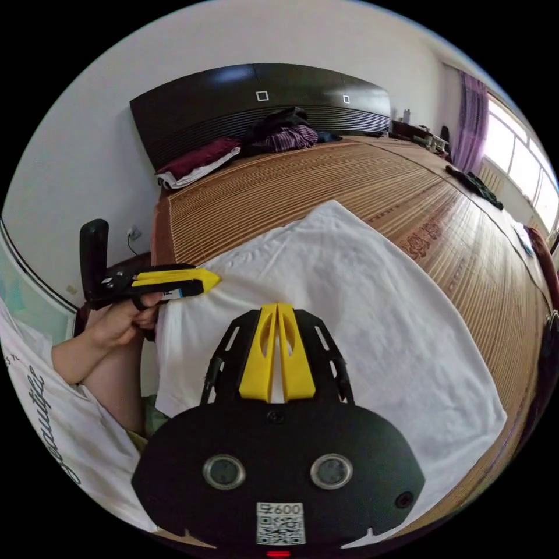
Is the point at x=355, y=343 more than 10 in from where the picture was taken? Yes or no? No.
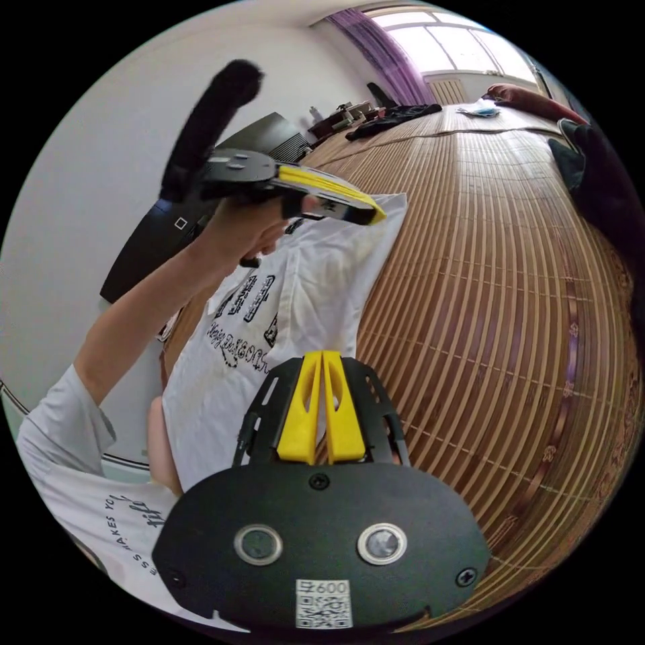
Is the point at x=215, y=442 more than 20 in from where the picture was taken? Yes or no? No.
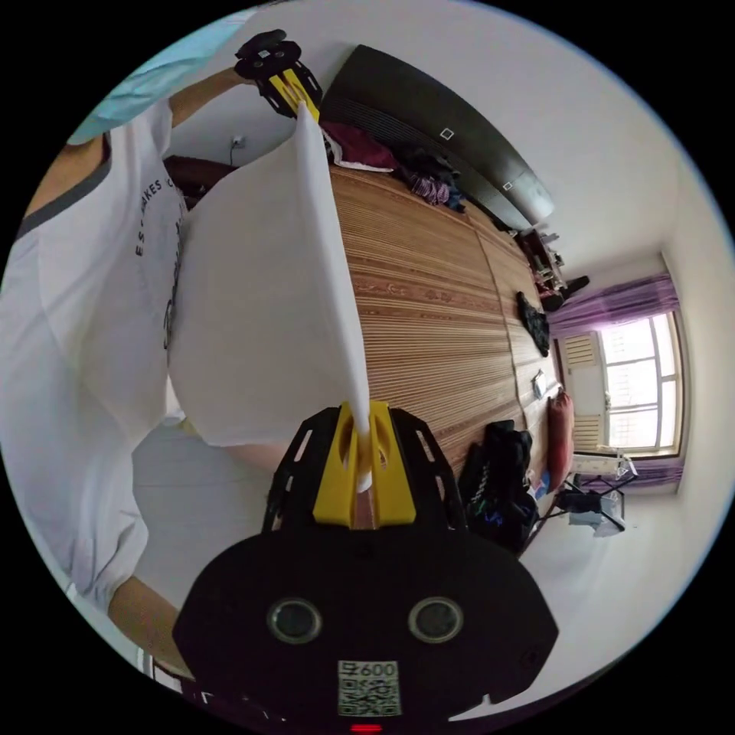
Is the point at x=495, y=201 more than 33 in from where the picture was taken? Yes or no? Yes.
